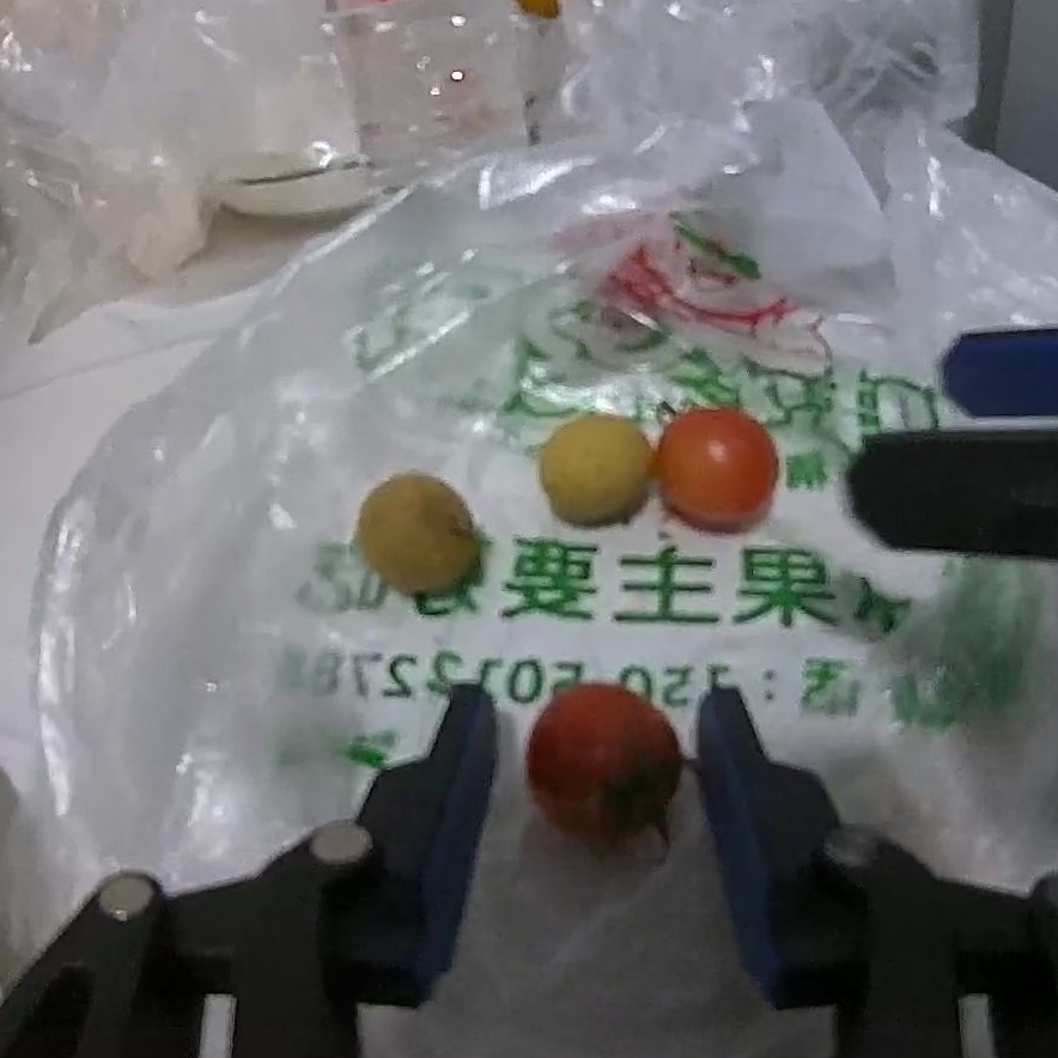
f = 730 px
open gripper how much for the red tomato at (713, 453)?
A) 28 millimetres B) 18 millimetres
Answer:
A
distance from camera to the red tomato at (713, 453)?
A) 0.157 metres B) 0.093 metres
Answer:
A
